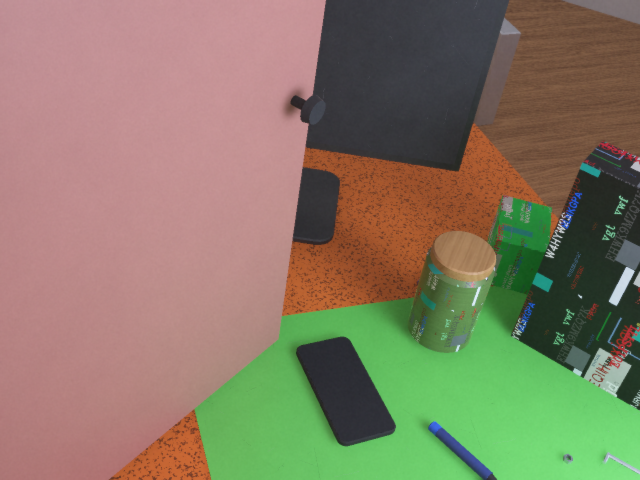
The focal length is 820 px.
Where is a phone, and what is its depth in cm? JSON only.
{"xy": [345, 391], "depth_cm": 96.1}
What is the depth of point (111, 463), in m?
0.831
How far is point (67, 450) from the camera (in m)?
0.751
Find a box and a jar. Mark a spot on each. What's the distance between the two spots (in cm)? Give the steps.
Box: pixel (519, 242), depth ≈ 109.5 cm
Jar: pixel (451, 291), depth ≈ 96.2 cm
Gap in the image plane ≈ 12.5 cm
Depth gap = 109.5 - 96.2 = 13.3 cm
Straight-line distance = √(gap in the image plane² + depth gap²) = √(12.5² + 13.3²) = 18.3 cm
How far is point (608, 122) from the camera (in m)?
2.890
